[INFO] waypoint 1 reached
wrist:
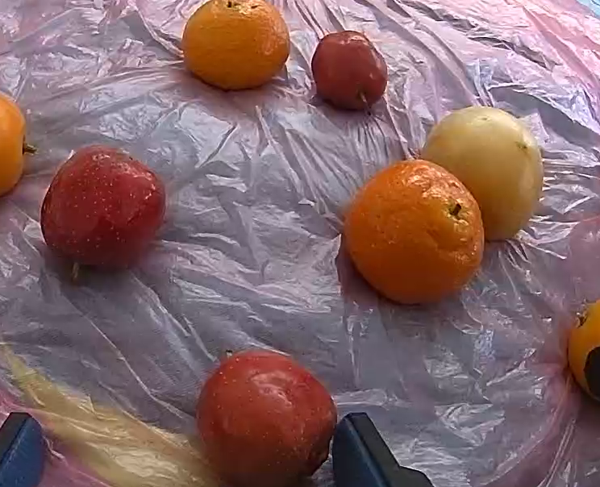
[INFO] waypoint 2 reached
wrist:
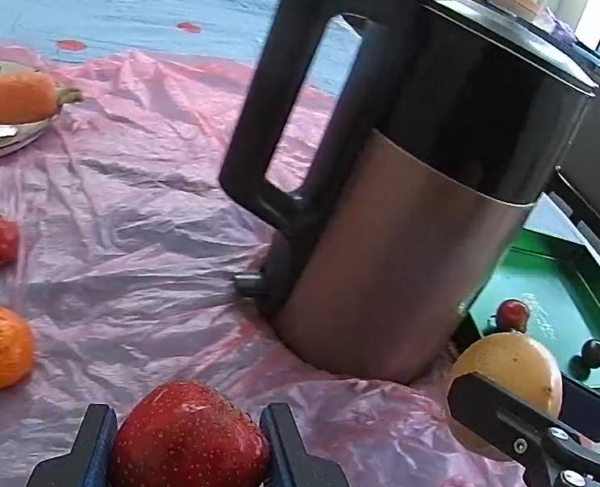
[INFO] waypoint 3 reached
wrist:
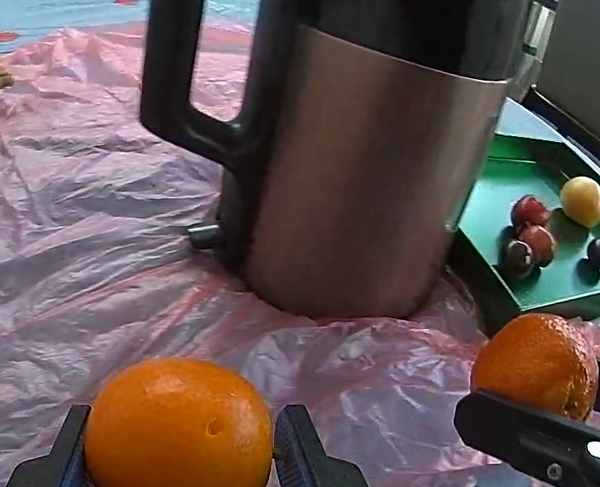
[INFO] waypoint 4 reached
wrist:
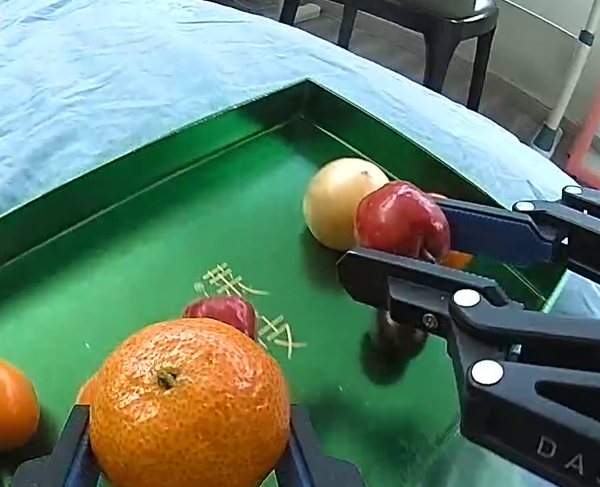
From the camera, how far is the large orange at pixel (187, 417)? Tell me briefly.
The camera is 8.7 centimetres from the large orange at pixel (187, 417).
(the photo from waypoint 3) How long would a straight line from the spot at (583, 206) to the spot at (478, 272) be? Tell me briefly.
21.9 centimetres or so.
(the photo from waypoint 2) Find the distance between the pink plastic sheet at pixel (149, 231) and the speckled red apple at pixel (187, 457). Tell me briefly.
The distance is about 26.9 centimetres.
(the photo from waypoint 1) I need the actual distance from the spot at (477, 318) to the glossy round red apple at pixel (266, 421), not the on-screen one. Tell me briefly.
Around 9.1 centimetres.
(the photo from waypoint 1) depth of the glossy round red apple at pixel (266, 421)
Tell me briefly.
10.0 centimetres from the camera.
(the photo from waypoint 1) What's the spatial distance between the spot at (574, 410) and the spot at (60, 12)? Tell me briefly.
About 27.4 centimetres apart.
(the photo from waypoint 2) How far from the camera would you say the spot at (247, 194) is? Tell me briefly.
I'd say 26.9 centimetres.
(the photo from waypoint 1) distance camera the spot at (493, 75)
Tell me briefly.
The spot at (493, 75) sits about 24.7 centimetres away.
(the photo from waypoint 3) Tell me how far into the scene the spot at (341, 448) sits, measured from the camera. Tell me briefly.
That's 21.0 centimetres.
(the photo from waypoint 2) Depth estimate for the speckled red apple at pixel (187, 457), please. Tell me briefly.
It's about 9.1 centimetres away.
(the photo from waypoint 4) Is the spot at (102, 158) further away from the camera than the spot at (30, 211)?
Yep.
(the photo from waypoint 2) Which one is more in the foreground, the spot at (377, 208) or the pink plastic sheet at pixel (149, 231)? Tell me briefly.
The spot at (377, 208), it seems.
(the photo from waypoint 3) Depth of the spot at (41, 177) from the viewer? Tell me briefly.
Its depth is about 29.8 centimetres.
